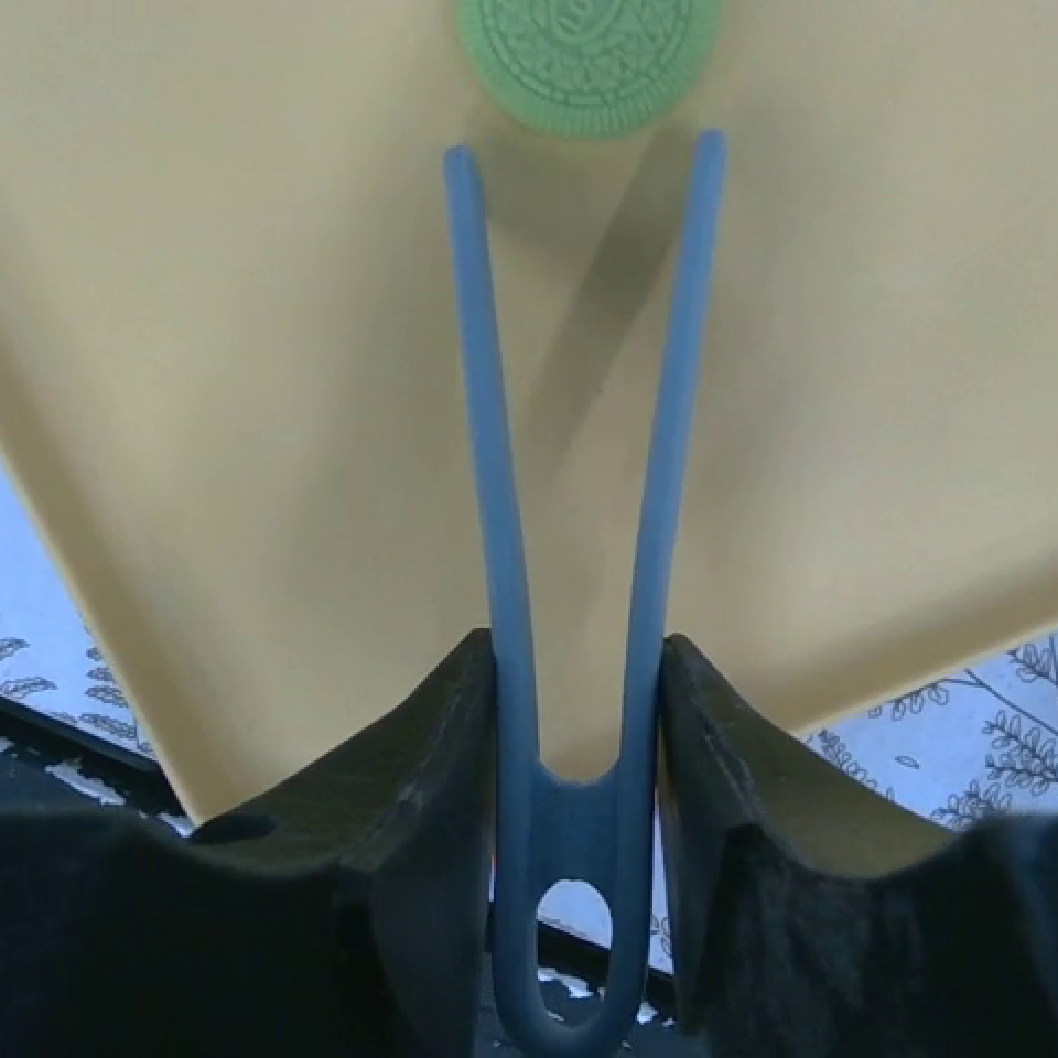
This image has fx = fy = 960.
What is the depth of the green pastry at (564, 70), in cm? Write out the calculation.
Real size ≈ 3.8 cm
Edge pixels: (474, 70), (699, 70)
Size in the image = 699 − 474 = 225 px
Depth = focal length × real size ÷ size in the image = 960 × 3.8 ÷ 225 = 16.2 cm
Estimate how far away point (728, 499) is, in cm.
17.8
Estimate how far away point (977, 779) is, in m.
0.19
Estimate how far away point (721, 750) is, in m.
0.10
